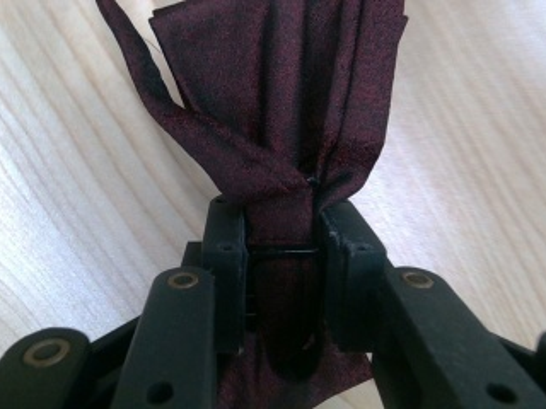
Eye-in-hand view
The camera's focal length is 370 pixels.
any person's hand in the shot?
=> No, none visible.
What's the camera depth reading for the point at 79,48 (cm)? Return JSON.
=> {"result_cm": 10.4}
Tell me if the point at 376,210 is nearer to the camera than 28cm. Return JSON.
=> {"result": true}
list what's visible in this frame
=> A dark maroon cloth, a black two-fingered gripper and a light wood-grain surface.
How far is the maroon fabric seen at 289,94 from where the picture was taken (cm)? Return JSON.
=> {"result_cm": 8.9}
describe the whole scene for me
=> A black gripper reaches in from the bottom of the frame, with its fingers on either side of a dark maroon cloth. The cloth is bunched between the fingers and fans out in folds toward the top. Underneath is a pale surface with wood grain.
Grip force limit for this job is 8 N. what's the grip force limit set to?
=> The grip force limit is 8 N.
how far between the point at 497,36 and the maroon fabric seen at 289,94
Give it in cm. Return JSON.
=> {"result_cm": 7.3}
